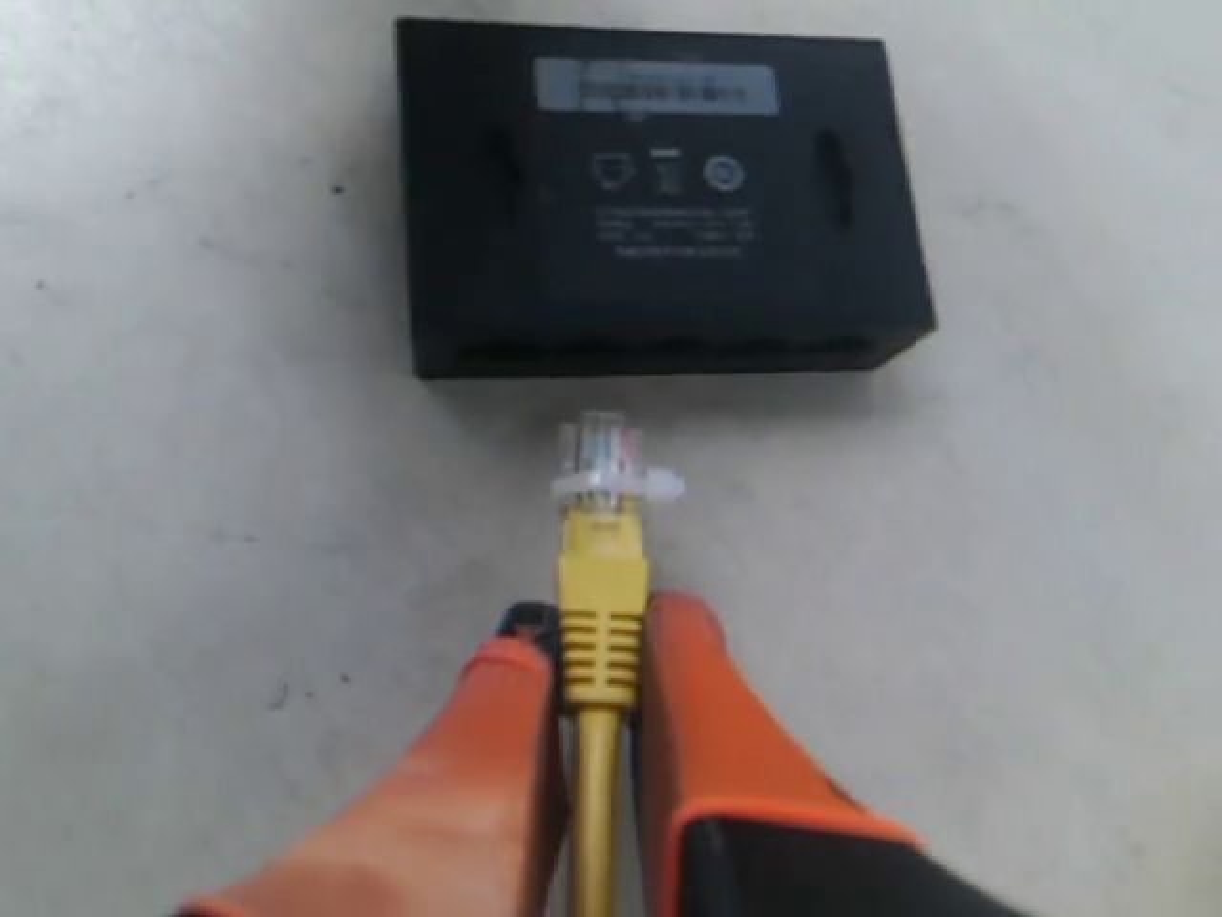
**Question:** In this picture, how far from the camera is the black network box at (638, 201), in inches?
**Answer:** 6 in

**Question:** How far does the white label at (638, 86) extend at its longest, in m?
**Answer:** 0.04 m

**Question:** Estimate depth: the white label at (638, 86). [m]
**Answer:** 0.15 m

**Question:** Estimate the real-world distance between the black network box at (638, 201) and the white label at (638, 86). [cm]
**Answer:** 2 cm

